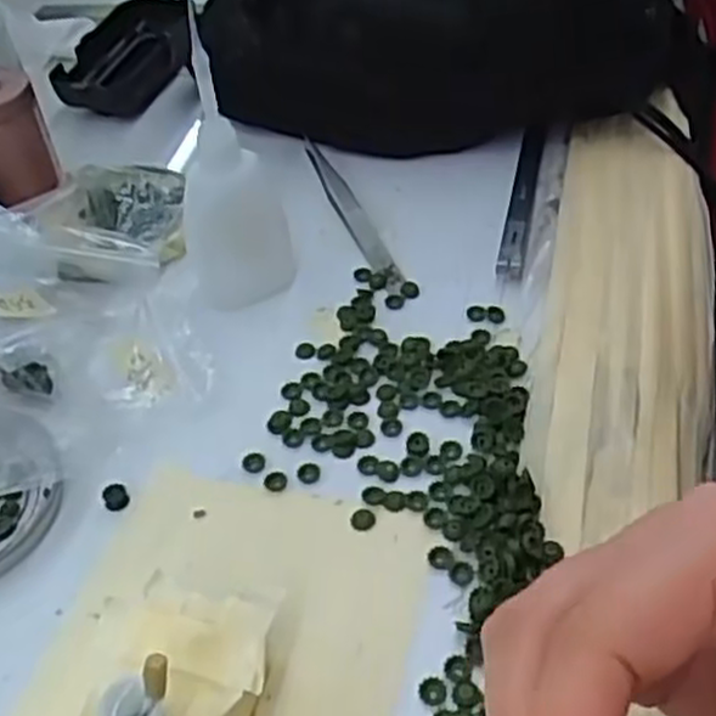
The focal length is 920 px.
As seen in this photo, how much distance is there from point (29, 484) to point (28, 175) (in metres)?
0.175

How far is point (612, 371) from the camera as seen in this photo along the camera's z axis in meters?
0.350

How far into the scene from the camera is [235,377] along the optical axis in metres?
0.363

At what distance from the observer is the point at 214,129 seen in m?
0.355

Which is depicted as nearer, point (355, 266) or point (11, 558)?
point (11, 558)

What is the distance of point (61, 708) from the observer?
280 mm

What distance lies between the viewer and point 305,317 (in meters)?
0.394

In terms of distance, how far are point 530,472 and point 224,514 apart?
109 millimetres

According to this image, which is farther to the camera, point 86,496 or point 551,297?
point 551,297

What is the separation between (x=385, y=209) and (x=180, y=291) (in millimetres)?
107

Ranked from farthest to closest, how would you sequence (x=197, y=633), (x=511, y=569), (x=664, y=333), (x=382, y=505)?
(x=664, y=333), (x=382, y=505), (x=511, y=569), (x=197, y=633)

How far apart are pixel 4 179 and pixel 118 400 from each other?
15.4 cm

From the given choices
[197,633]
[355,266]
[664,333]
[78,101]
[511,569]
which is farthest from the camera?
[78,101]

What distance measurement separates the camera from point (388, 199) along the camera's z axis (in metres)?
0.446

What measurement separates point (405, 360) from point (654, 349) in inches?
3.85

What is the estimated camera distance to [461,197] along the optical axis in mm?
448

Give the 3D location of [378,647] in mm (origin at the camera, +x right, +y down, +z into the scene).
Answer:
(6, 89, 286)

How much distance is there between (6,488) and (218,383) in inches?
3.32

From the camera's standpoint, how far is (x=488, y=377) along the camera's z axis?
1.158ft

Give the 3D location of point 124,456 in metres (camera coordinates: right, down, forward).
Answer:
(-0.086, 0.036, 0.341)

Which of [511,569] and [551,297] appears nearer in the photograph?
[511,569]

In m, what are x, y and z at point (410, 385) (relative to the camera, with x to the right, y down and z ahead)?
(0.020, 0.011, 0.357)

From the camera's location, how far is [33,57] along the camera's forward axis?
57.8cm
